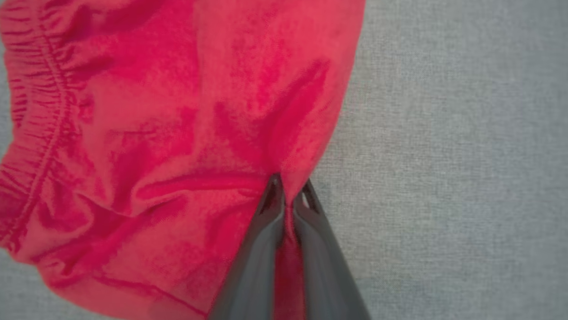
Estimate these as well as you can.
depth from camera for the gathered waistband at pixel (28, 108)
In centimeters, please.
I'd say 12.2 cm.
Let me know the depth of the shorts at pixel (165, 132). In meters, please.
About 0.133 m from the camera.
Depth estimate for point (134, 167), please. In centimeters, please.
Point (134, 167) sits about 13.1 cm away.
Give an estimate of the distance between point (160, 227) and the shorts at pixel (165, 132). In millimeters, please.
The distance is about 53 mm.
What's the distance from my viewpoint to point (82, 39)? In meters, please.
Approximately 0.134 m.
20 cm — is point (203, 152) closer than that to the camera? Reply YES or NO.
YES
